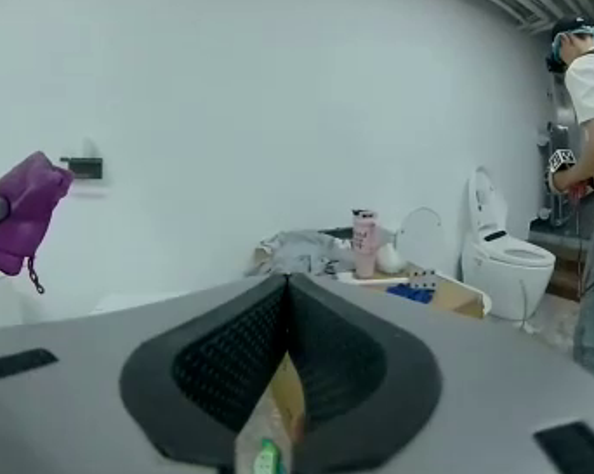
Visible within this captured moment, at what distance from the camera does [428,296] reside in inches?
32.28

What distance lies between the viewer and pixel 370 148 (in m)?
1.38

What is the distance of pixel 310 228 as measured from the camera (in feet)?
4.51

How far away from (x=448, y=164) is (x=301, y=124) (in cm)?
111.1

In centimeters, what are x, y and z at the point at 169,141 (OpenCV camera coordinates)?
(-58.0, -40.1, 104.4)

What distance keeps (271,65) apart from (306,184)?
0.64m

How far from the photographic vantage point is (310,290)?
0.351ft

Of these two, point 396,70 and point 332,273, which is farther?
point 396,70

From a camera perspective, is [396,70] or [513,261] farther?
[513,261]

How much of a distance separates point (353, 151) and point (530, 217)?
2.29 meters

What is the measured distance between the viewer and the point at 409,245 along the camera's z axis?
133.3cm

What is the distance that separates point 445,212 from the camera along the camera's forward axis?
1.69m

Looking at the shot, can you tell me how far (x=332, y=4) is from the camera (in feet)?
3.57

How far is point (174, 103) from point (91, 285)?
3.140 ft

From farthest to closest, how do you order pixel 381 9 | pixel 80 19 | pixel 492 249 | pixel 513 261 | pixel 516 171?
1. pixel 516 171
2. pixel 492 249
3. pixel 513 261
4. pixel 381 9
5. pixel 80 19

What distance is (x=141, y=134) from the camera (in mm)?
997

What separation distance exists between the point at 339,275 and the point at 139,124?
1.04m

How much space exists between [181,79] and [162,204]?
588 millimetres

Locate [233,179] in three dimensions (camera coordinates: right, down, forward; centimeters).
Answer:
(-29.8, -25.8, 118.3)

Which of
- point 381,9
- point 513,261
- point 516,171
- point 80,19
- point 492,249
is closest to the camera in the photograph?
point 80,19

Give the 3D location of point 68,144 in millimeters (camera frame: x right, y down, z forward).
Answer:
(-1036, -338, 901)

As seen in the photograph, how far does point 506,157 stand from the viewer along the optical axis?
186.5 cm
